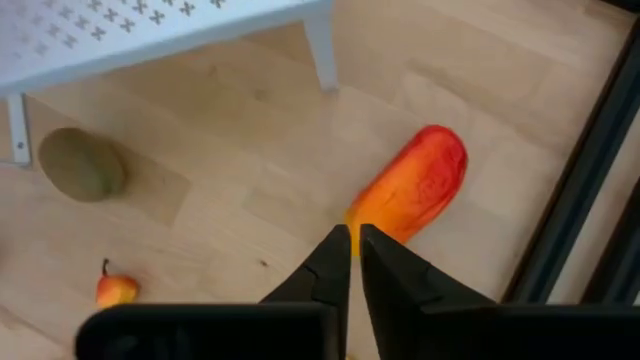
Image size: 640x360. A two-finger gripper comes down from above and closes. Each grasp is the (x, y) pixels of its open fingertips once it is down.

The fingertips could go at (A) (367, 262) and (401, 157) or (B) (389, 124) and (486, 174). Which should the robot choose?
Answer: B

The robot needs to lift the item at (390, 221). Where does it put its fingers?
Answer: [[376, 157], [444, 221]]

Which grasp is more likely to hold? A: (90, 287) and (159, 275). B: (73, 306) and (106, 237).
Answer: A

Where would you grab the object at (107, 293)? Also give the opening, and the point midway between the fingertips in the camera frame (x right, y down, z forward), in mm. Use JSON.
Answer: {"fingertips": [[122, 261], [127, 308]], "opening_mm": 43, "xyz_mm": [-179, 94, 290]}

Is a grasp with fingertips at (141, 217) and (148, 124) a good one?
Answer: No

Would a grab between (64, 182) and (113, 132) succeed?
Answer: No

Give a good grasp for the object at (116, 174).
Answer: [[91, 123], [95, 212]]

